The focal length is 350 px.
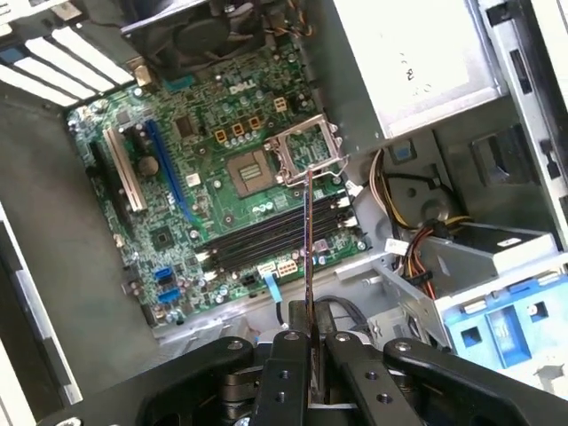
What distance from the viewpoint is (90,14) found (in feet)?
0.725

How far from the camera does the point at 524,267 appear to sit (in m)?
0.218

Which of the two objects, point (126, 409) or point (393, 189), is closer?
point (126, 409)

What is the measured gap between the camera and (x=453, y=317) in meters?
0.219

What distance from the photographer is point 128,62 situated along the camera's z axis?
31.8 centimetres

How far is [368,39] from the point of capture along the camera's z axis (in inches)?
8.43

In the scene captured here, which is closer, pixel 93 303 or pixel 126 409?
pixel 126 409

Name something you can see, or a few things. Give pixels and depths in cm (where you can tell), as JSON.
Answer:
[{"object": "green motherboard", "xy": [205, 177], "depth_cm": 36.2}, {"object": "ram", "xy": [308, 240]}]

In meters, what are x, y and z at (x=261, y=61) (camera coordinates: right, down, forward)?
(-0.024, -0.158, 0.355)

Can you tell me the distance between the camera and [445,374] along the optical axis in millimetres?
93

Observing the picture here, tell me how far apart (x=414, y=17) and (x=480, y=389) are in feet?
0.695

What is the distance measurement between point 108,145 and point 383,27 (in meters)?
0.281

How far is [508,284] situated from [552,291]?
24mm

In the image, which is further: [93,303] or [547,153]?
[93,303]

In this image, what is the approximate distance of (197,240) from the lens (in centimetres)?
36.4

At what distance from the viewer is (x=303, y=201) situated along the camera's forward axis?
0.364 m

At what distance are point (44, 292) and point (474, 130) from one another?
0.357 m

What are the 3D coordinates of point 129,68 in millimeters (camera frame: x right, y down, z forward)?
(-148, -141, 330)
